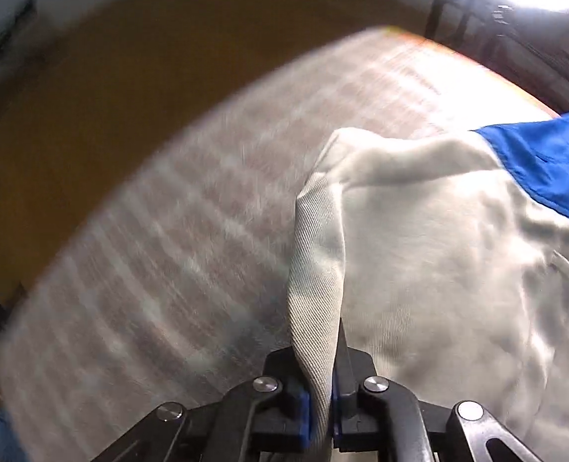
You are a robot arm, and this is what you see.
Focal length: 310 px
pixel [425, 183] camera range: 181 millimetres
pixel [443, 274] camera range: 158 millimetres
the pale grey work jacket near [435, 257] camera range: 163 millimetres
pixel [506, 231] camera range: 168 millimetres
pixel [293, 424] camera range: 65 millimetres
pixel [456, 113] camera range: 238 millimetres
